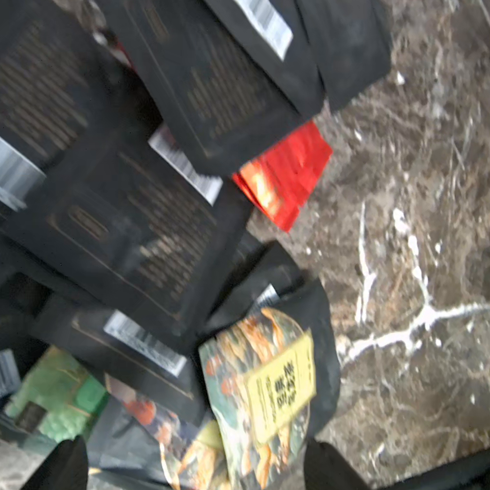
Question: How far in the gripper's pointing direction does the yellow-labelled sachet at x=280, y=386 lie beyond the fingertips?
Answer: 5.6 centimeters

Question: How far to the side of the end effector does the yellow-labelled sachet at x=280, y=386 lie?
Answer: right by 3.7 centimeters

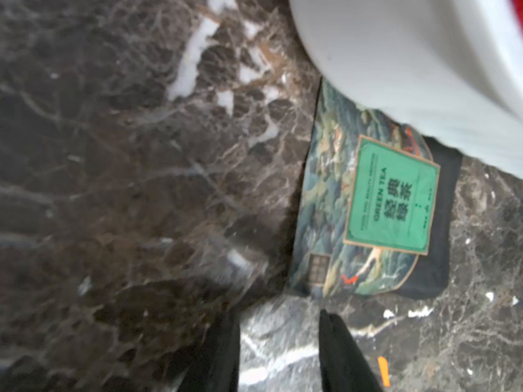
Question: How far in the gripper's pointing direction does the storage box at x=390, y=42 lie beyond the fingertips?
Answer: 0.6 centimeters

Question: How far to the side of the end effector does the green tea bag at x=366, y=214 lie?
Answer: right by 3.3 centimeters

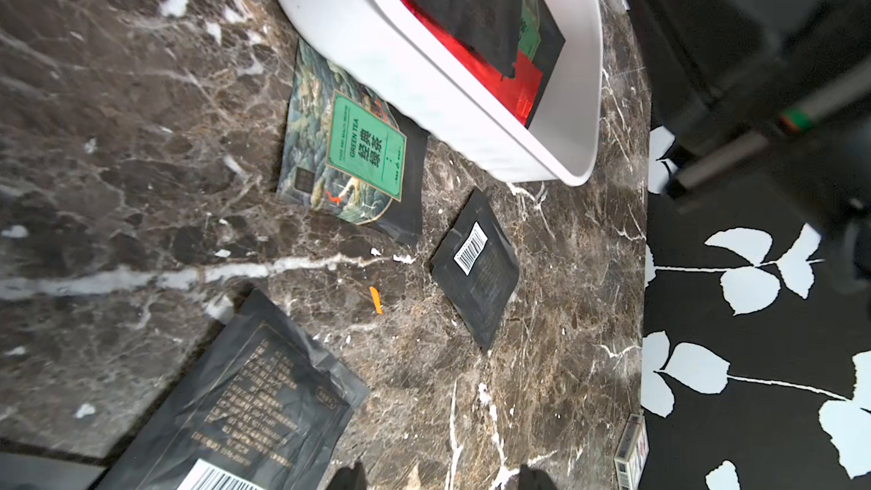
Question: How far in the gripper's pointing direction does the black barcoded sachet at x=222, y=441 lie beyond the fingertips?
Answer: 4.2 centimeters

Question: How far to the side of the end effector does the black barcoded sachet at x=222, y=441 lie?
Answer: left by 8.9 centimeters

